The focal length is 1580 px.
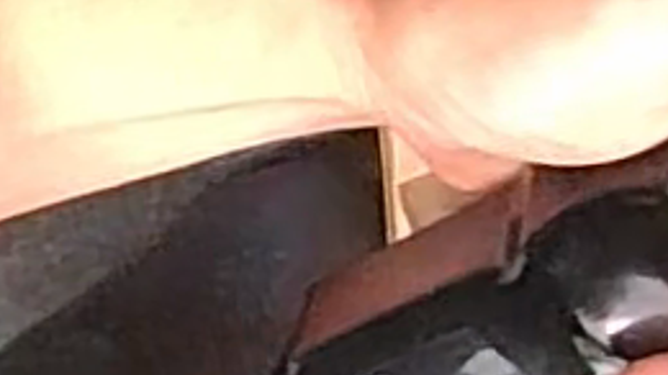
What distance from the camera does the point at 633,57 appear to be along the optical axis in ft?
0.745

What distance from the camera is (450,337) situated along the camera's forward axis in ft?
0.944

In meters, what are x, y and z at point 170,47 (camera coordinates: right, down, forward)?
(-0.030, -0.026, 0.296)

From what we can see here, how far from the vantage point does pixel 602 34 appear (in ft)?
0.744

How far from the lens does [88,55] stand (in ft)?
1.000

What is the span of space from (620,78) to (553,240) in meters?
0.042

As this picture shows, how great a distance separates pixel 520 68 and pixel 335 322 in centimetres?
8.3

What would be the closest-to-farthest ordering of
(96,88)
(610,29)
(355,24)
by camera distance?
(610,29) → (355,24) → (96,88)

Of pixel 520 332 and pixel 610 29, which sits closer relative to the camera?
pixel 610 29

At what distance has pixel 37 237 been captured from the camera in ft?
2.488

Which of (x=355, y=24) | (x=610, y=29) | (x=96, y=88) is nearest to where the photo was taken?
(x=610, y=29)

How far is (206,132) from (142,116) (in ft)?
0.051

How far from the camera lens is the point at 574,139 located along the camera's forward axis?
241 mm

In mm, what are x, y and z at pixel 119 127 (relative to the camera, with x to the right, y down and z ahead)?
(-42, -12, 312)

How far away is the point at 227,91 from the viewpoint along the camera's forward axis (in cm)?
29.7

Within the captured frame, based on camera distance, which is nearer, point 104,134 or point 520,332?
point 520,332

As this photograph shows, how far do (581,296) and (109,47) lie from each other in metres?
0.101

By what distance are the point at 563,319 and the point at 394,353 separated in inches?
1.37

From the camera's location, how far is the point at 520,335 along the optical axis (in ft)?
0.922

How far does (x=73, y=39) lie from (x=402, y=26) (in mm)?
78

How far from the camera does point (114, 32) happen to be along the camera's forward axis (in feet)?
0.988

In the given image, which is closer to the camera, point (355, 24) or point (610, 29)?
point (610, 29)

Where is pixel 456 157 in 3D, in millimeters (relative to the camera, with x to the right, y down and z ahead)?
(22, -5, 287)
